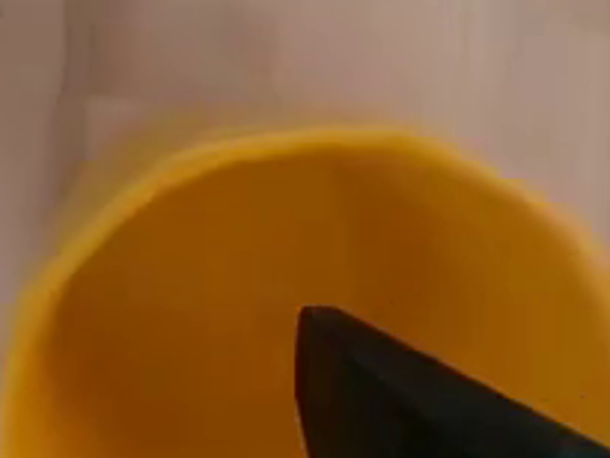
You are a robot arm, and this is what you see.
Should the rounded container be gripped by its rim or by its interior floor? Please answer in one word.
Rim
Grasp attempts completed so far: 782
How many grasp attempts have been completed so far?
A total of 782 grasp attempts have been completed so far.
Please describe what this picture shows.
The picture shows a blurry close-up view into a rounded yellow-orange container on a pale surface, with a dark pointed object extending in from the lower right.
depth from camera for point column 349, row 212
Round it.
Around 23 cm
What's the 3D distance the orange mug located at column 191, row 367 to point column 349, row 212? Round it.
Around 5 cm
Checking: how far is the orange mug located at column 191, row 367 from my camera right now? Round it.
Around 23 cm
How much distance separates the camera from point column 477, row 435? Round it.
Around 8 cm
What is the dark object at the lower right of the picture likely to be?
Probably a gripper finger
